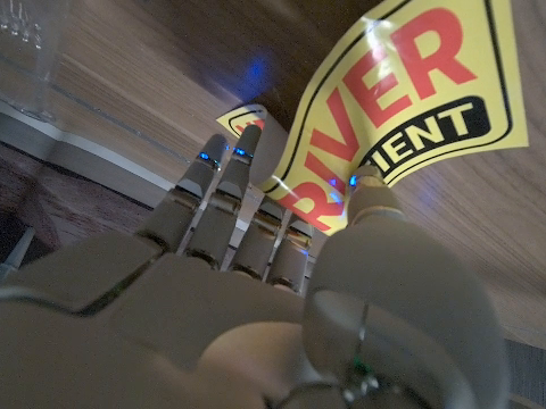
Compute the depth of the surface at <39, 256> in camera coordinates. Somewhere near 36.9 centimeters.
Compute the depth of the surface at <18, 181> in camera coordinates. Somewhere near 39.0 centimeters.
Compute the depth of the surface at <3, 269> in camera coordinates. Somewhere near 35.6 centimeters.
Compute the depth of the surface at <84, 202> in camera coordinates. Somewhere near 39.7 centimeters.
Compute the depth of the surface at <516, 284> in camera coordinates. Somewhere near 29.6 centimeters.
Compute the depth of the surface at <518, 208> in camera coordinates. Somewhere near 17.3 centimeters.
